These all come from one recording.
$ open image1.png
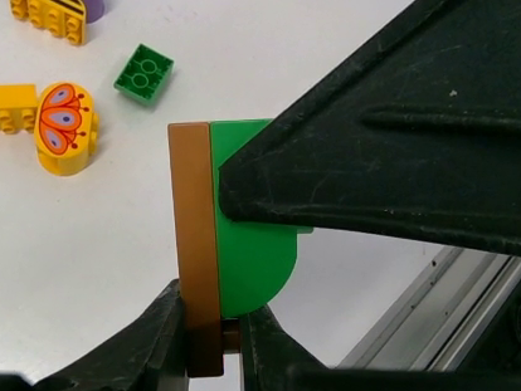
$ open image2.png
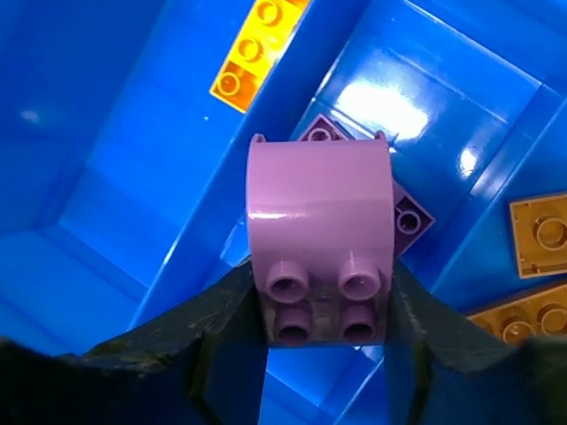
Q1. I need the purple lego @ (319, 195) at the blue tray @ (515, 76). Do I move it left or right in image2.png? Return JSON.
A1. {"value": "right"}

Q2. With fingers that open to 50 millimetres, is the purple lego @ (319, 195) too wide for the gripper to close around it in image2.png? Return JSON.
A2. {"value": false}

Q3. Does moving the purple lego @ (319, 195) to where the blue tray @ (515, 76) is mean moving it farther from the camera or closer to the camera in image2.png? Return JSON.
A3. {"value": "farther"}

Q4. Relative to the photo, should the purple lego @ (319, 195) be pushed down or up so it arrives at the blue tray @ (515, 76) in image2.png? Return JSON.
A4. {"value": "up"}

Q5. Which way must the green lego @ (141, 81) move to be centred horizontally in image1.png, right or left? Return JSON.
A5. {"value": "right"}

